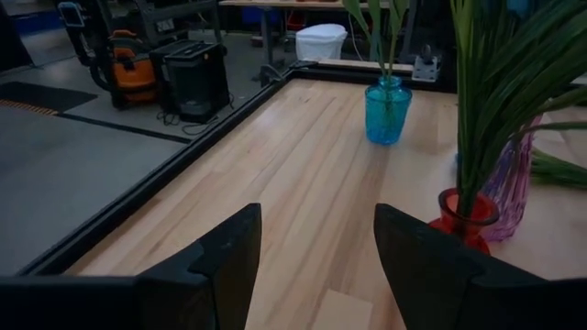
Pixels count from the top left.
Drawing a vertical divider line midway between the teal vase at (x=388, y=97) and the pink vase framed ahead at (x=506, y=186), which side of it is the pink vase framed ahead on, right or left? Right
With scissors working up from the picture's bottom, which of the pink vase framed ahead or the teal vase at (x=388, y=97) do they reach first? The pink vase framed ahead
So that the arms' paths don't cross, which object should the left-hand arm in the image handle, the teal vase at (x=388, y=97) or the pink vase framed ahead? The teal vase
